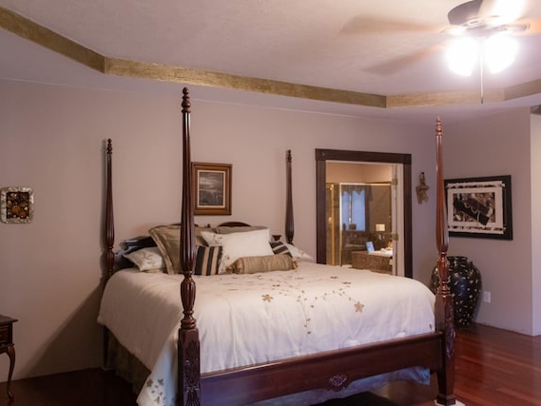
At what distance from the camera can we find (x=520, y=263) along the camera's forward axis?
4848 mm

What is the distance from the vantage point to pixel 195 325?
2.34 meters

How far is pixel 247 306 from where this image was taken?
2561 mm

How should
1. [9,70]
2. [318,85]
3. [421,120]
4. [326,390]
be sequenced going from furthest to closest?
1. [421,120]
2. [318,85]
3. [9,70]
4. [326,390]

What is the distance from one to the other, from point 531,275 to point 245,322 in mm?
3488

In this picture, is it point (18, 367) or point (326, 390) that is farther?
point (18, 367)

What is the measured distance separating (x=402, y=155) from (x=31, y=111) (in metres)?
3.85

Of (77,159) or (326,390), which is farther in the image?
(77,159)

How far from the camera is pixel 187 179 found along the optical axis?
2486 mm

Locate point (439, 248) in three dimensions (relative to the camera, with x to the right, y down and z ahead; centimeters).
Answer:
(114, 31, 327)

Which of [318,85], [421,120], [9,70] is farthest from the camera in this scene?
[421,120]

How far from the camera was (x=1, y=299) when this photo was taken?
3.65m

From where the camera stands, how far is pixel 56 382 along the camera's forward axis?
365 centimetres

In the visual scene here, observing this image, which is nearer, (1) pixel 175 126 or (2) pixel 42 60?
(2) pixel 42 60

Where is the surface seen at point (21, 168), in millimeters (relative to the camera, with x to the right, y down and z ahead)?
(-1909, -262, 3736)

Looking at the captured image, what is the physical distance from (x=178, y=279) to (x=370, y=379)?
1.44 meters

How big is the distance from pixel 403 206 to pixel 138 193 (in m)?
3.03

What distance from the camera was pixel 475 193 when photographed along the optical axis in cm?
534

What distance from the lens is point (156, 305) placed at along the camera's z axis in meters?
2.80

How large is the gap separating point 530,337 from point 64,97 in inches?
187

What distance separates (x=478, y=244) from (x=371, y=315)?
2919 mm

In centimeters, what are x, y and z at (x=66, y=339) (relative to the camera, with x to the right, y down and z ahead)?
(-164, 110, 390)

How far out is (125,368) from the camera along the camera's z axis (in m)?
3.52
